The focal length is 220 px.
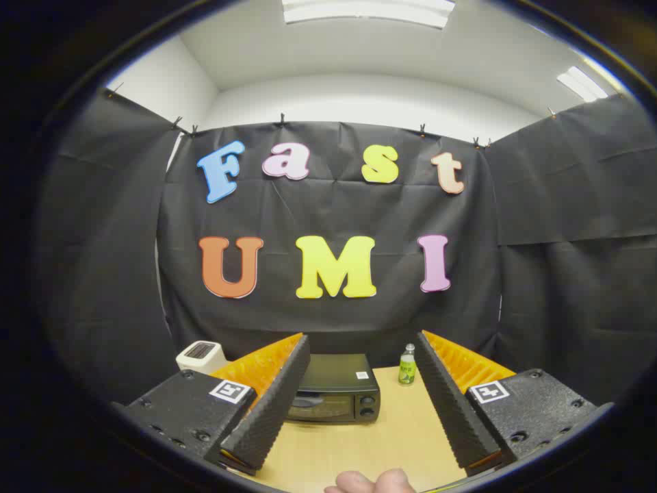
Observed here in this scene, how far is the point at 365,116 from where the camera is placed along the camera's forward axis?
3.326ft

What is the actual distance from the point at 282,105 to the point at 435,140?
93.1 centimetres

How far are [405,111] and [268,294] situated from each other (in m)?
1.359

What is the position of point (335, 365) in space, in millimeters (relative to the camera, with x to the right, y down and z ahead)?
(4, 404, 568)

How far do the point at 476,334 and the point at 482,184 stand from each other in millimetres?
953

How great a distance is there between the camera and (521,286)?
2.487 ft

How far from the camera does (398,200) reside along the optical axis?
38.47 inches

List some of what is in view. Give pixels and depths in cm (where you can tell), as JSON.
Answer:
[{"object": "small green bottle", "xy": [406, 365], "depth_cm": 61.6}, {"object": "white appliance", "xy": [202, 355], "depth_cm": 57.5}, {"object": "wooden table", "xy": [360, 445]}, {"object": "black toaster oven", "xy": [335, 396], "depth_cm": 40.0}]

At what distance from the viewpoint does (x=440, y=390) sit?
73 mm

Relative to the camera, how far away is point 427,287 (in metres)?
0.923

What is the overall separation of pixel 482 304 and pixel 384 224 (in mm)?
699

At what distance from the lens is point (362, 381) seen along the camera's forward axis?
46.8cm

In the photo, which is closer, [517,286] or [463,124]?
[517,286]

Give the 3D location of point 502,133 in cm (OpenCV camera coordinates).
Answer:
(121.0, -98.2, 100.2)

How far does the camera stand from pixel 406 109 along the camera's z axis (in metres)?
1.033

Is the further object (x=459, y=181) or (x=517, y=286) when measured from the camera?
(x=459, y=181)

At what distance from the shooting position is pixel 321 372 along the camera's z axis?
1.726ft
